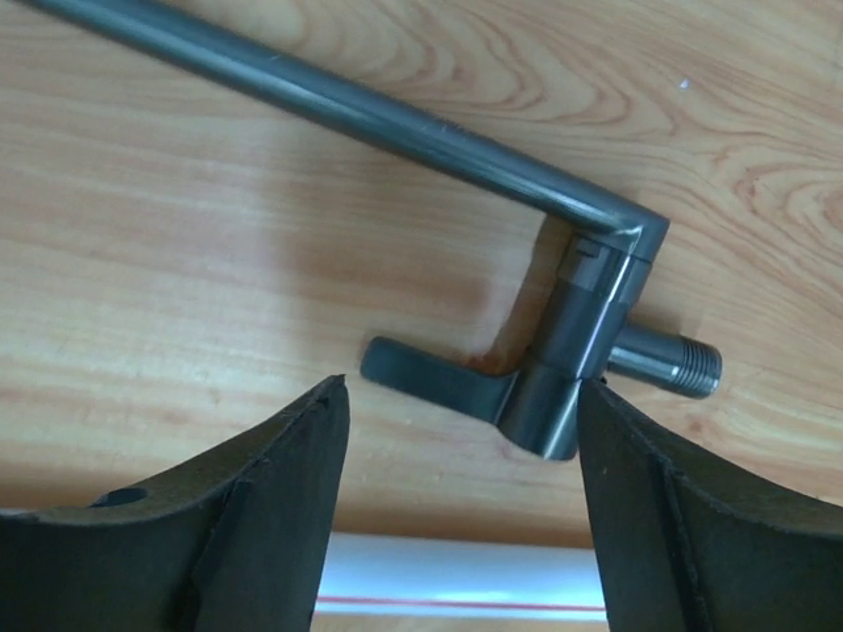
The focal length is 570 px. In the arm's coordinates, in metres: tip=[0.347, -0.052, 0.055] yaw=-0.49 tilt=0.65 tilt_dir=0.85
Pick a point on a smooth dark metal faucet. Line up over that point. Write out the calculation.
Smooth dark metal faucet: pixel (586, 342)
Going straight down, the gripper lands at: (437, 336)
Error right in the picture ≈ 0.043 m
Error up in the picture ≈ 0.004 m
Picture right, in the arm's axes = (cos(yaw), sin(yaw)) = (cos(-0.49), sin(-0.49)) = (0.882, -0.471)
Picture up, in the arm's axes = (-sin(yaw), cos(yaw)) = (0.471, 0.882)
Move = error right * picture right + error up * picture up = 0.043 * (0.882, -0.471) + 0.004 * (0.471, 0.882) = (0.040, -0.017) m
Goal = tip + move = (0.347, -0.052) + (0.040, -0.017) = (0.387, -0.069) m
Length of the move = sqrt(0.040^2 + (-0.017)^2) = 0.043 m
Lined up to begin with (within 0.02 m)? 0.043 >= 0.02, so no
